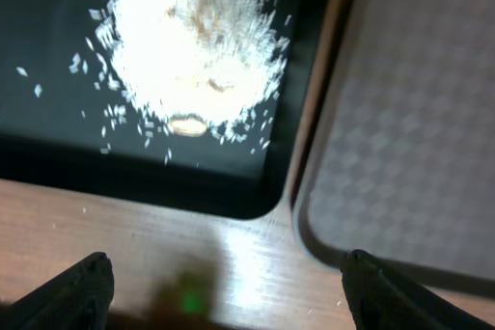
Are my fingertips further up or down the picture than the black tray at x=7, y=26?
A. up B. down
B.
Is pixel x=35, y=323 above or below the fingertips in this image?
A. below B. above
A.
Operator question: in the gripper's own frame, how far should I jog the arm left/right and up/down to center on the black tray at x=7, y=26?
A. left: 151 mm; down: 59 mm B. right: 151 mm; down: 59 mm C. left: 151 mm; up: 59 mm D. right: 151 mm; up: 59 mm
C.
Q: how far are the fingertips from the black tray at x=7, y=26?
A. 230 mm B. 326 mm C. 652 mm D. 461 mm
A.
